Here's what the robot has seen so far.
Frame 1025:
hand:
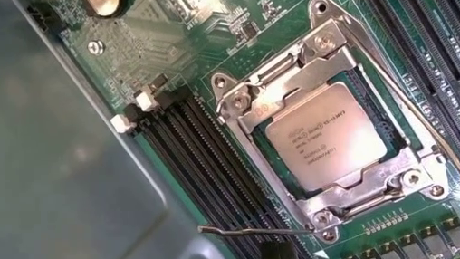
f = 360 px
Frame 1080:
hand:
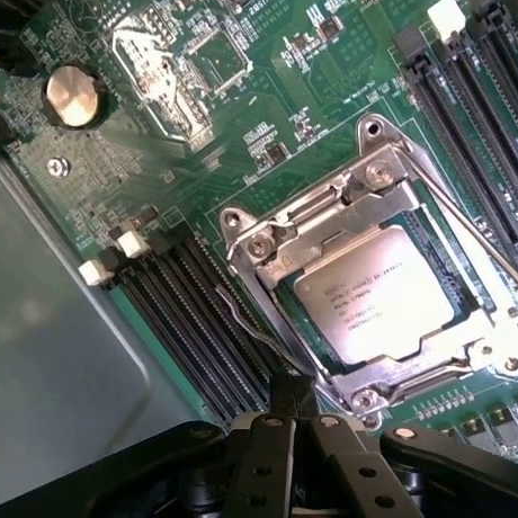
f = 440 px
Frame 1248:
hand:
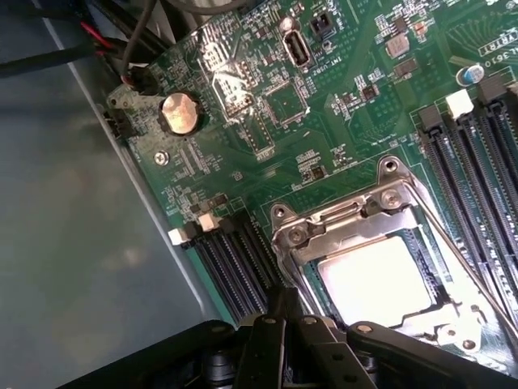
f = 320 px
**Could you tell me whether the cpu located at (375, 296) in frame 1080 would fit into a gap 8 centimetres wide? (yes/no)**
Yes

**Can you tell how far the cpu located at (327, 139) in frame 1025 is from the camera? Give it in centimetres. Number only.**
15.7

